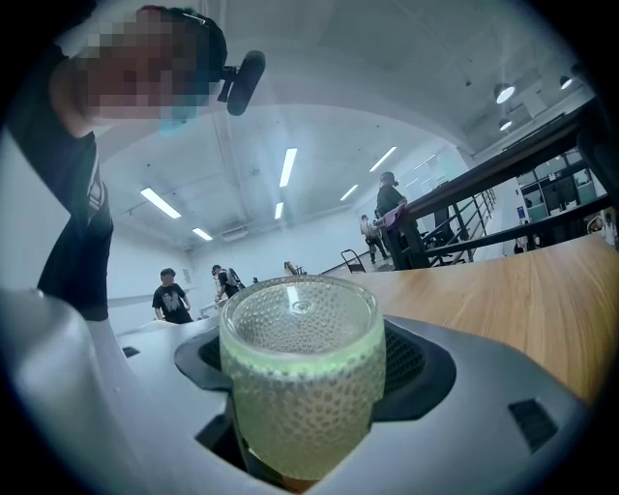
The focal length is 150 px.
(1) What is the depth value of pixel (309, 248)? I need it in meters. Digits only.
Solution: 6.16
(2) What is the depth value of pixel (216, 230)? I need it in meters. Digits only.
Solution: 4.92
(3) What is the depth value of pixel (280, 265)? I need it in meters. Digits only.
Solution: 5.95
